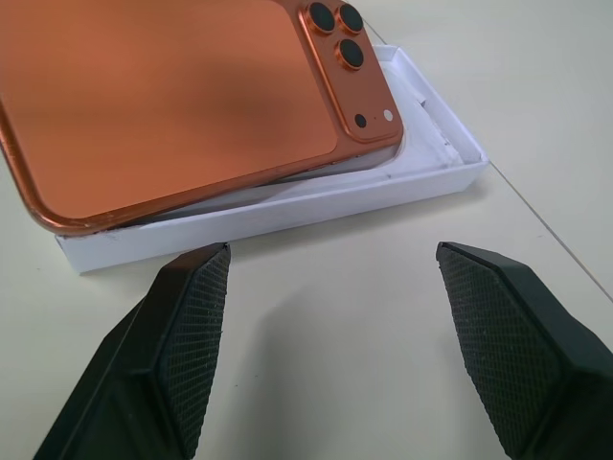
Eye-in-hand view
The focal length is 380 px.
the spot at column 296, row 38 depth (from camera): 17.2 centimetres.
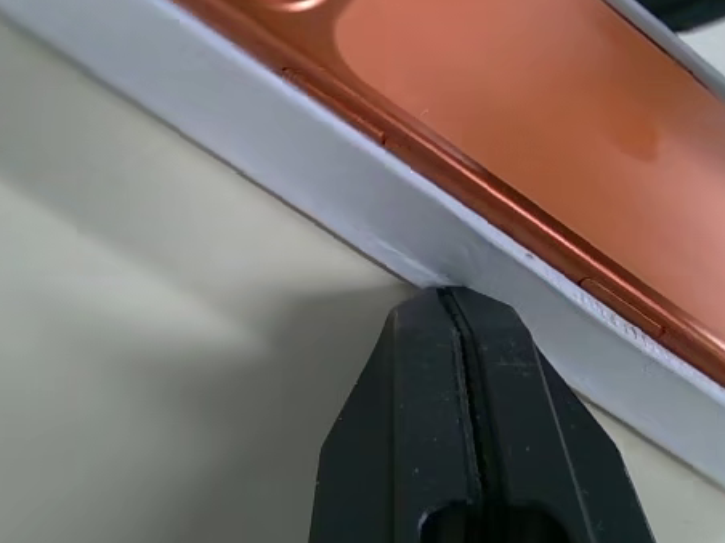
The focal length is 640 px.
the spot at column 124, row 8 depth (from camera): 8.0 centimetres.
